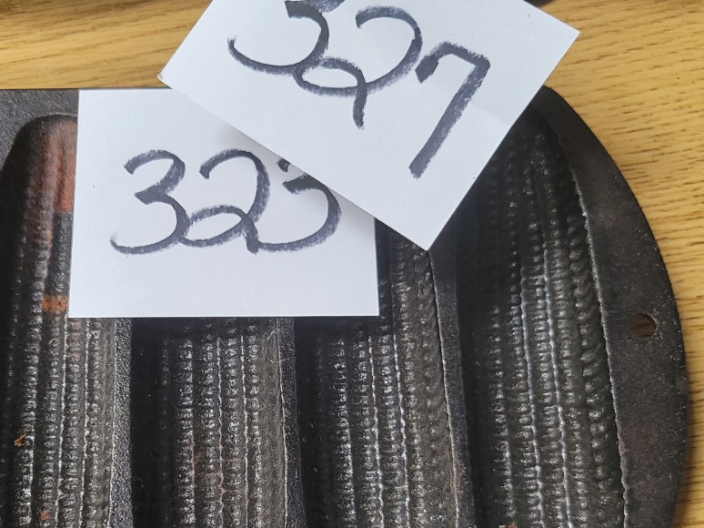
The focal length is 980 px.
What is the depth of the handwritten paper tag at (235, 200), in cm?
24.8
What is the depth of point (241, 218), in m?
0.25
